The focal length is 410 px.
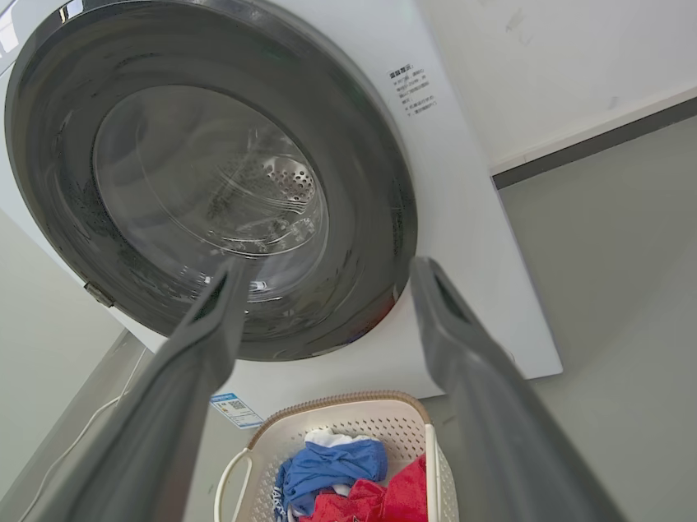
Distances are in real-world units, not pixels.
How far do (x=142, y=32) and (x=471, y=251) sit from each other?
0.402 meters

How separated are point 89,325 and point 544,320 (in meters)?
1.364

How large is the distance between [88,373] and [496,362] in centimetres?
151.2

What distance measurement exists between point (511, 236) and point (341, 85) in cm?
26.1

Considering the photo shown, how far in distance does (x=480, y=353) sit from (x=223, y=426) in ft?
3.114

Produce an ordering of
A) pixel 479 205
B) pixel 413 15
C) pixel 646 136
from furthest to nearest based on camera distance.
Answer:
pixel 646 136
pixel 479 205
pixel 413 15

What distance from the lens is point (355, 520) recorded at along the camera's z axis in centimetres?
51.7

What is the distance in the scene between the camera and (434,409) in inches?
27.07

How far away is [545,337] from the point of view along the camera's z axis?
567 mm

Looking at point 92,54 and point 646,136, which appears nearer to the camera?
point 92,54

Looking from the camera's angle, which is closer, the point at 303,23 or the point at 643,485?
the point at 303,23

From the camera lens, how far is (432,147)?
0.411m

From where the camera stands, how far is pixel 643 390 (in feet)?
1.858

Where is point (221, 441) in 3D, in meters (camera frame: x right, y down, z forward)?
(-0.277, 0.392, 0.879)

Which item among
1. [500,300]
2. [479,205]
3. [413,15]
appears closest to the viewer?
[413,15]

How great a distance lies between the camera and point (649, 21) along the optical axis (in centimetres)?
81.4

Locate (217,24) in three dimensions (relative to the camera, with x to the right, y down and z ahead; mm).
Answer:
(-107, -194, 317)

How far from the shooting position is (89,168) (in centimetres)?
47.5

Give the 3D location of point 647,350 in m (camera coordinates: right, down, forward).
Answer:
(0.424, 0.127, 0.602)

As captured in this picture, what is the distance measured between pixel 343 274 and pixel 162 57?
0.291m

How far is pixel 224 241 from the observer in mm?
569

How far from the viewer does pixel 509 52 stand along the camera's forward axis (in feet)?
2.858

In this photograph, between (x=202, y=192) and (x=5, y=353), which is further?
(x=5, y=353)
